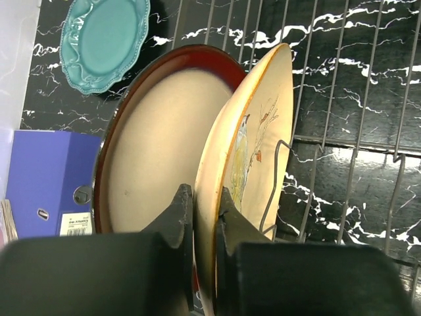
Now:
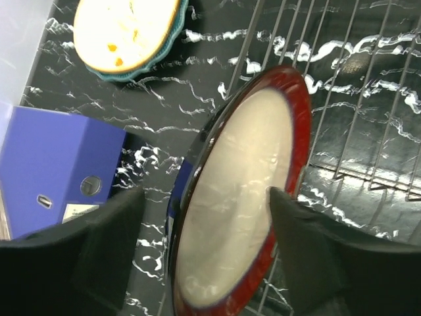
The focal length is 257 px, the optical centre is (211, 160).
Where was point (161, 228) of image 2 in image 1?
hidden
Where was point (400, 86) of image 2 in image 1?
[355, 59]
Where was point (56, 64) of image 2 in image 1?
[46, 86]
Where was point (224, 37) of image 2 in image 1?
[188, 36]
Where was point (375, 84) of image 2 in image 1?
[332, 60]
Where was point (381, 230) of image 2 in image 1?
[352, 204]
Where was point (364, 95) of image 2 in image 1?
[323, 72]
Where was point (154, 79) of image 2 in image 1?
hidden
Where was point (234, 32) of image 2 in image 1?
[196, 31]
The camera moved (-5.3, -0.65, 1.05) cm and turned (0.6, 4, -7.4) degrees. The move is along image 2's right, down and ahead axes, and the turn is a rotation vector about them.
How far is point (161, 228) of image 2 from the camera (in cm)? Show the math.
In image 1: hidden, so can't triangulate
Depth ≈ 34.1 cm
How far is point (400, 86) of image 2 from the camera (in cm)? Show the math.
In image 1: (355, 59)
Lens distortion: small
Without the rotation = (355, 59) rotated by (-0.6, -4, 7.4) degrees = (343, 83)
Disparity in x = 343 − 400 = -57 px
Pixels from centre = 343 − 211 = 132 px
Depth = (focal length × move right − pixels from centre × move ahead) / disparity = (257 × (-5.3) − 132 × 1.05) / (-57) = (-1362.1 − 138.6) / (-57) = -1500.7 / (-57) = 26.3 cm
